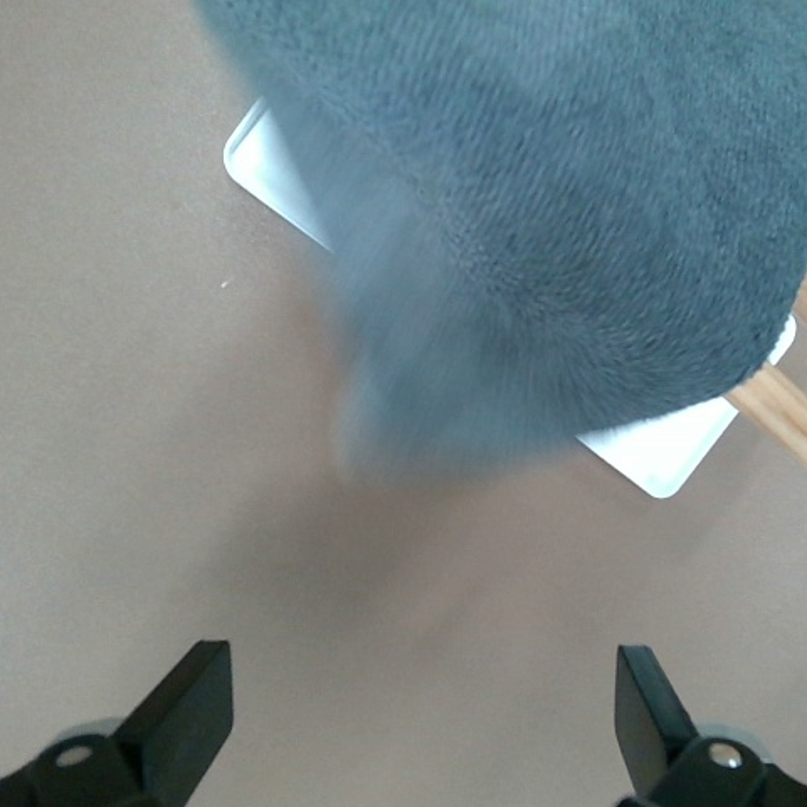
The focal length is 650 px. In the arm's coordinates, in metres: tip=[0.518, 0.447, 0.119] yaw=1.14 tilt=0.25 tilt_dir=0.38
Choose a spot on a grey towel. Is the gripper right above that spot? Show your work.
Grey towel: at (570, 194)
Going straight down, the gripper lands at: (391, 482)
Error right in the picture: about 0.028 m
Error up in the picture: about 0.110 m
Picture right, in the arm's axes = (cos(yaw), sin(yaw)) = (cos(1.14), sin(1.14)) = (0.418, 0.909)
Picture up, in the arm's axes = (-sin(yaw), cos(yaw)) = (-0.909, 0.418)
Move = error right * picture right + error up * picture up = 0.028 * (0.418, 0.909) + 0.110 * (-0.909, 0.418) = (-0.088, 0.071) m
Target = tip + move = (0.518, 0.447) + (-0.088, 0.071) = (0.430, 0.518) m
Length of the move = sqrt((-0.088)^2 + 0.071^2) = 0.113 m
Lined up (within 0.02 m)? 0.113 >= 0.02, so no
